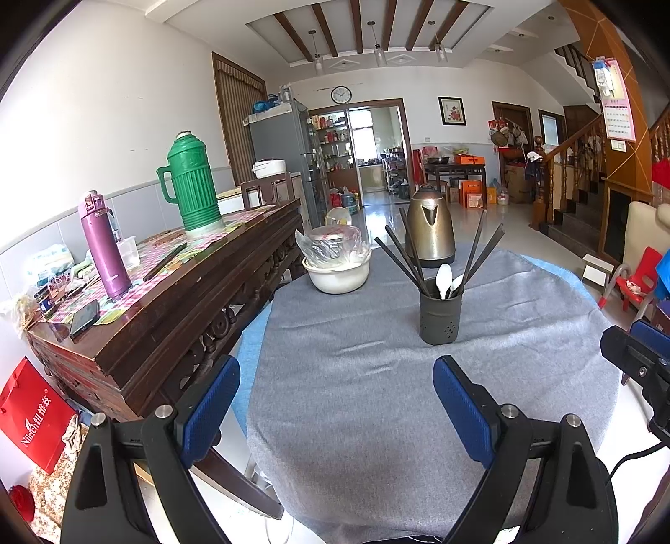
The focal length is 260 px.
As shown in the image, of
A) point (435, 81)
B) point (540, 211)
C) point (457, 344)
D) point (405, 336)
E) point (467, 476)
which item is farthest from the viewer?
point (435, 81)

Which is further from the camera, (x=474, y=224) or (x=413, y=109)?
(x=413, y=109)

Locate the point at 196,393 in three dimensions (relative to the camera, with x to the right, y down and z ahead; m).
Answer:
(-0.052, 0.040, 0.081)

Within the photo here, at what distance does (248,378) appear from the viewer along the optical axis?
1.427ft

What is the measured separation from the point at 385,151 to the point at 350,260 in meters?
4.65

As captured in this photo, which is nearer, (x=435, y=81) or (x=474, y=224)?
(x=474, y=224)

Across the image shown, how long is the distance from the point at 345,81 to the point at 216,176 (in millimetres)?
3277

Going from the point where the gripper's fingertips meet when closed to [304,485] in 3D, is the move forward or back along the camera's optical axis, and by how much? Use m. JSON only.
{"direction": "forward", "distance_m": 0.118}

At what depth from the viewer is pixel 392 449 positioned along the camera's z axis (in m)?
0.28

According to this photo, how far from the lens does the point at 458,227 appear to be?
289.4cm

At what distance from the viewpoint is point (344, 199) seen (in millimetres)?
4212

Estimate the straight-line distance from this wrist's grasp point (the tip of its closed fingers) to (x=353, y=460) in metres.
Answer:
0.23

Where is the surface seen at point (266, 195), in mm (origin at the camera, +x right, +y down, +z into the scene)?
(-463, -635, 1657)

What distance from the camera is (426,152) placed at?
3.90 meters

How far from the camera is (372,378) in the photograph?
396 mm

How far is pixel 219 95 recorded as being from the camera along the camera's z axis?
1.94 metres

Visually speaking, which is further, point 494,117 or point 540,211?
point 494,117

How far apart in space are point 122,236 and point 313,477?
1.51 meters

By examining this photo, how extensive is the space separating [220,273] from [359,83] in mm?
4730

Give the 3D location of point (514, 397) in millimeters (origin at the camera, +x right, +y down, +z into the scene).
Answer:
(268, 164, 289)

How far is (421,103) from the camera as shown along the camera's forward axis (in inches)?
140.07

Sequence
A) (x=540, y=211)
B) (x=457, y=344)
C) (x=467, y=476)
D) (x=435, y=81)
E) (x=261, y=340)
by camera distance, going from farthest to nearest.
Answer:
(x=435, y=81)
(x=540, y=211)
(x=261, y=340)
(x=457, y=344)
(x=467, y=476)

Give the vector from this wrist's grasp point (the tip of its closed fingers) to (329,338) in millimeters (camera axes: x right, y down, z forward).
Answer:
(-9, 67, 374)

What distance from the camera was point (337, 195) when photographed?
4197 mm

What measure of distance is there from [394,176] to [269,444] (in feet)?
16.65

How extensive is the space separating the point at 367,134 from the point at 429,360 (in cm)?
491.5

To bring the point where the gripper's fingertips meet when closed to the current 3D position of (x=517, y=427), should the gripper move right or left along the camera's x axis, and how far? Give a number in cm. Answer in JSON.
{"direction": "right", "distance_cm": 5.9}
